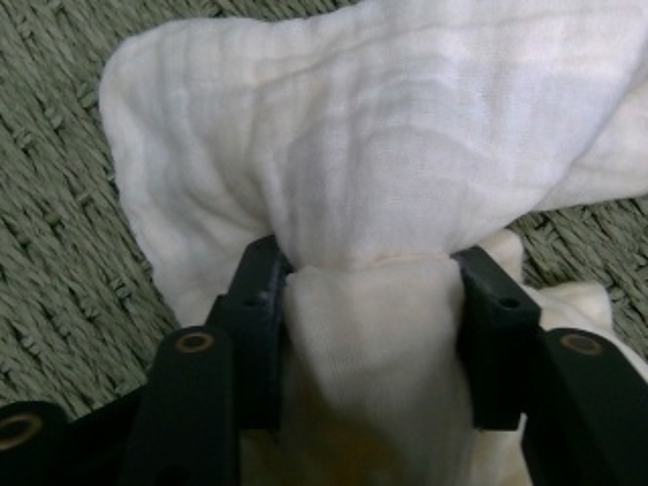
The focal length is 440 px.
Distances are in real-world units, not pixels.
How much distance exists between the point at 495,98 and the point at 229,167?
0.185ft

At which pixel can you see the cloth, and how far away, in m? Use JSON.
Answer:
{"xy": [379, 130], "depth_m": 0.087}

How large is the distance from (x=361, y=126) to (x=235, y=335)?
0.047 m

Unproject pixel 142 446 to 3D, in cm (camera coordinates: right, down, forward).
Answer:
(-2.1, 2.4, 5.0)

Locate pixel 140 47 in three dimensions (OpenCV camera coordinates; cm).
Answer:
(-4.0, -4.3, 9.5)

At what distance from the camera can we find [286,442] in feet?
0.259

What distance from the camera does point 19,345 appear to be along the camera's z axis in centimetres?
12.3

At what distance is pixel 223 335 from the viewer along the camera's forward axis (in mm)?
69

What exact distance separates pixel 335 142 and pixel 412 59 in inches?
0.92

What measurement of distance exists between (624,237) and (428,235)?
2.87 inches

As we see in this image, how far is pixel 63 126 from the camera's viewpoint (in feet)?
0.405

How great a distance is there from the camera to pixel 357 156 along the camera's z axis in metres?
0.087

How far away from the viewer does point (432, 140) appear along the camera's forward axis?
0.086 metres

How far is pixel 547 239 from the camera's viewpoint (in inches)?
4.24

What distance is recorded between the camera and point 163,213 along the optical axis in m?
0.100

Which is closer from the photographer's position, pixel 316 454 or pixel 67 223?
pixel 316 454

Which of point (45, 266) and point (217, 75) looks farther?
point (45, 266)
